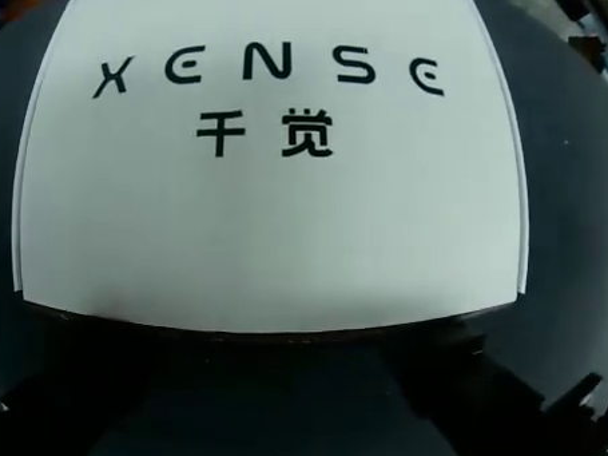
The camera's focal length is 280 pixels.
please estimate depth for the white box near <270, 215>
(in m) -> Around 0.085m.
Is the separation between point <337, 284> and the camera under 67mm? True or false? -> False.
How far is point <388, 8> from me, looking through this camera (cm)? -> Around 9.3cm.
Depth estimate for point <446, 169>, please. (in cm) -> Around 9.1cm.
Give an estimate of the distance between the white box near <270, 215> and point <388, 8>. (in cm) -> Around 10.5cm.
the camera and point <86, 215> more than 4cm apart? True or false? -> True.
